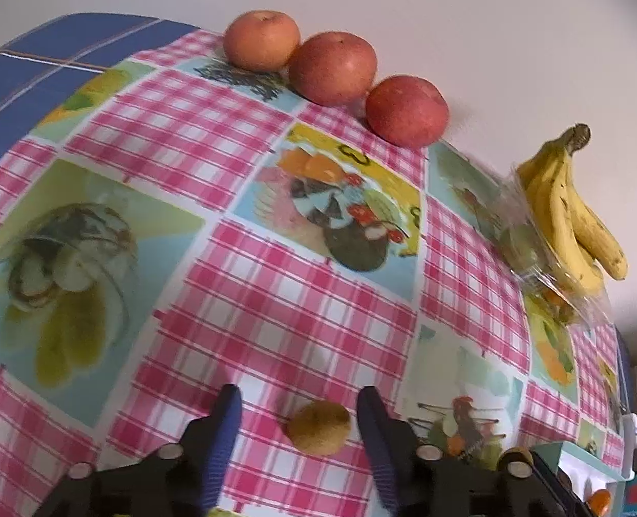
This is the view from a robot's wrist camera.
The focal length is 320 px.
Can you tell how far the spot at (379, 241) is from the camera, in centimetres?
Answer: About 19.3 cm.
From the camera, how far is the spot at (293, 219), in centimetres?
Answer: The spot at (293, 219) sits about 17.6 cm away.
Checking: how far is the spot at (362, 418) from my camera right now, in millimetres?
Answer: Roughly 104 mm from the viewpoint.
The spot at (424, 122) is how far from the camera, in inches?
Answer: I'd estimate 9.7 in.
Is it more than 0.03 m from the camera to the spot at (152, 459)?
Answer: yes
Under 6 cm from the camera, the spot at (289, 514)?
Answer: no
